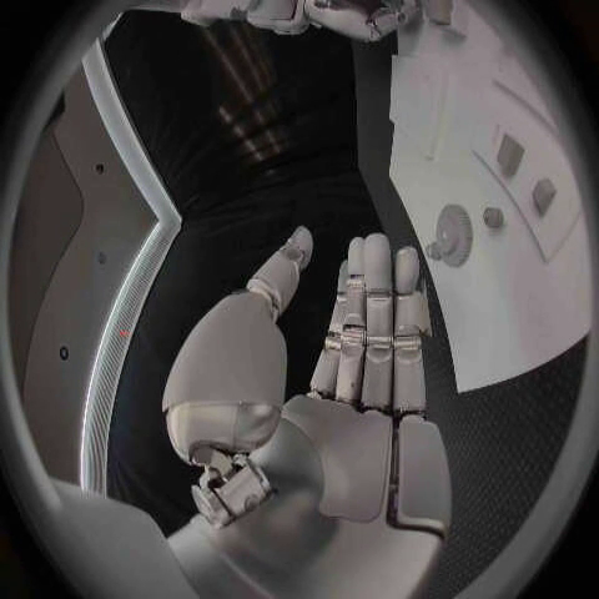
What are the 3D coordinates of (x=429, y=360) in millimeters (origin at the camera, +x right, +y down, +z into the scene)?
(219, 83, 233)

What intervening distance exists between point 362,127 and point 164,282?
1.495 metres

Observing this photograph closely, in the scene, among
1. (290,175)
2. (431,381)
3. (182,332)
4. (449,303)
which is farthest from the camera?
(290,175)

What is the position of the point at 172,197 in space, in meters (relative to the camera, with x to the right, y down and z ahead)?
(-1.249, -0.789, 1.263)

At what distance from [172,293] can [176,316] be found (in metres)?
0.188

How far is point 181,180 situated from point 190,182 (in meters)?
0.093

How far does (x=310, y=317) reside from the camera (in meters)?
0.699

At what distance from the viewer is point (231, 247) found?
1.009m

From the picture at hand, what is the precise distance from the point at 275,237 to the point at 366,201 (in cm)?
56.5

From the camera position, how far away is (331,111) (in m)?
0.747

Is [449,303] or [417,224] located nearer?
[449,303]

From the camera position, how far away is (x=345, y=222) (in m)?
0.877

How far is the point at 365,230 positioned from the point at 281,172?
0.720m

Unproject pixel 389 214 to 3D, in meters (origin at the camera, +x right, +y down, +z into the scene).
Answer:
(0.219, -0.168, 0.367)

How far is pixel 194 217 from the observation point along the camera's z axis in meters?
1.344

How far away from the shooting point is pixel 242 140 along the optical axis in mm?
929

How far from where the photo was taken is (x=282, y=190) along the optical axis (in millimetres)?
1120

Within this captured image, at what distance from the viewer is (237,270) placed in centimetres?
91.9

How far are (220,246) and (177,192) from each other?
843mm

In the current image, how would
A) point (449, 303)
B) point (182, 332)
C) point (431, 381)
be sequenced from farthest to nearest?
point (182, 332) → point (431, 381) → point (449, 303)

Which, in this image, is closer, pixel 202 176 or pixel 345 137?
pixel 345 137

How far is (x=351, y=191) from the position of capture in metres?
0.964

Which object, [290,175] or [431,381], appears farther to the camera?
[290,175]
